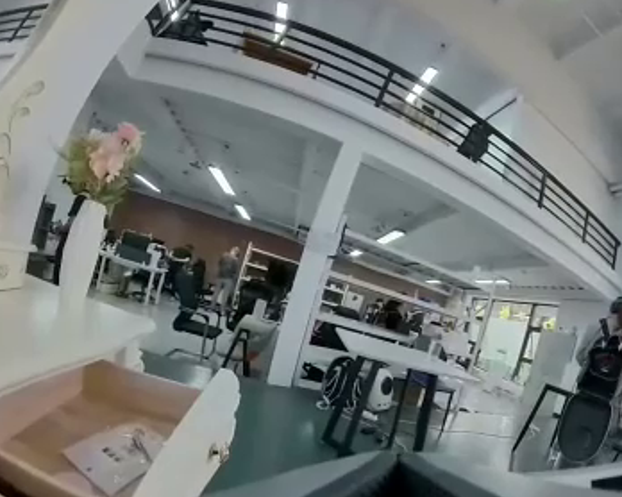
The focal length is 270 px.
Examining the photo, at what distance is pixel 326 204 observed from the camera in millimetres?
2510

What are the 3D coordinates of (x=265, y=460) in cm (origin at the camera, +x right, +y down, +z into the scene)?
(-30.6, 105.6, 115.8)

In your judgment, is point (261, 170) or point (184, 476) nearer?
point (184, 476)

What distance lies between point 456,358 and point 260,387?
2007mm

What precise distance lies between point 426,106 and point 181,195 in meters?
4.865

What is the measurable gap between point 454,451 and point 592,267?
3769mm

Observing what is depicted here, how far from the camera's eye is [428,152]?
101.28 inches

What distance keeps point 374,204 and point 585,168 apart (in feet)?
12.993

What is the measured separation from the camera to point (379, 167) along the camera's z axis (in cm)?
273.1

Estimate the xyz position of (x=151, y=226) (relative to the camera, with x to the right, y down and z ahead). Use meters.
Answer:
(-3.294, -0.547, 5.614)

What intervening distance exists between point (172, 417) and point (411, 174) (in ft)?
8.923

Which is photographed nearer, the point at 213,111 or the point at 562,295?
the point at 213,111

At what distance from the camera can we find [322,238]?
97.35 inches

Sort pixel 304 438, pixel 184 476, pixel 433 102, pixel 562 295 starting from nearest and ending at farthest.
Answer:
pixel 184 476 < pixel 304 438 < pixel 433 102 < pixel 562 295

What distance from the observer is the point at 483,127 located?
2.975m

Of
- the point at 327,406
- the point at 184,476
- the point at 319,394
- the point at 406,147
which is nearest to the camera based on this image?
the point at 184,476

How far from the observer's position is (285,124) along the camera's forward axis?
8.702 feet

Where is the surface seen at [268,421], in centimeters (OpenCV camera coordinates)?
(-34.3, 112.3, 161.4)

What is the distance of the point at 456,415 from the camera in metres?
2.235

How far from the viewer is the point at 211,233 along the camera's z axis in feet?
18.805

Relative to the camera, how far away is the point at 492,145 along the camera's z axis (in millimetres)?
2964

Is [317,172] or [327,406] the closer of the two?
[327,406]

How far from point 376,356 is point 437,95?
10.679 ft
